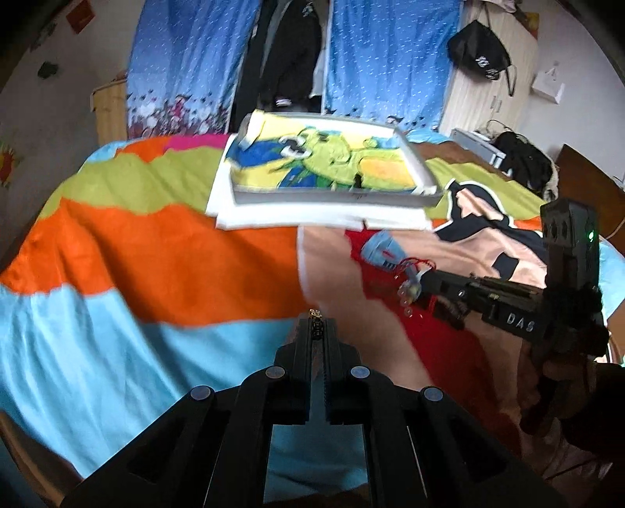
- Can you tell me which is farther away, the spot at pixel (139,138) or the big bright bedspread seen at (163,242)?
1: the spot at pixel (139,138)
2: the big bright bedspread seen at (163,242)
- 1: the spot at pixel (139,138)
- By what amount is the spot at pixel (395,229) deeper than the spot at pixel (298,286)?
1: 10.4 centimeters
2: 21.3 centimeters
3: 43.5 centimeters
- 1: 10.4 centimeters
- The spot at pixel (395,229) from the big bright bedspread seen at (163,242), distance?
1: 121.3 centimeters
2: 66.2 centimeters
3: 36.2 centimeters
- 3: 36.2 centimeters
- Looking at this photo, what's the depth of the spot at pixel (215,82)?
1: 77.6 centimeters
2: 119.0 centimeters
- 1: 77.6 centimeters
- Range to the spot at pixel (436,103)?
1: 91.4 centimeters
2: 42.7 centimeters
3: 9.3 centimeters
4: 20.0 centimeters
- 1: 91.4 centimeters
